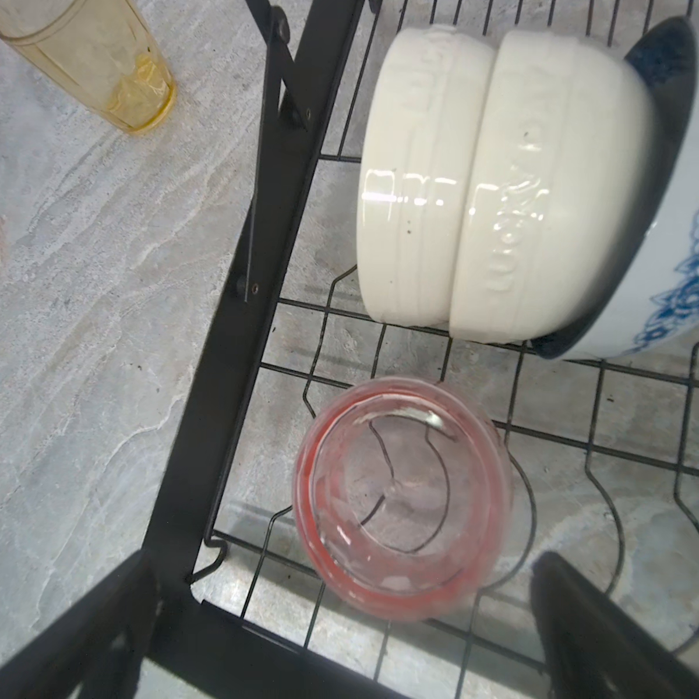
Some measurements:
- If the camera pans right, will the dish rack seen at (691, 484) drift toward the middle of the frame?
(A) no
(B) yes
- B
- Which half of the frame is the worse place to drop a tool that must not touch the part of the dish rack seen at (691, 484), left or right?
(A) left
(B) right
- B
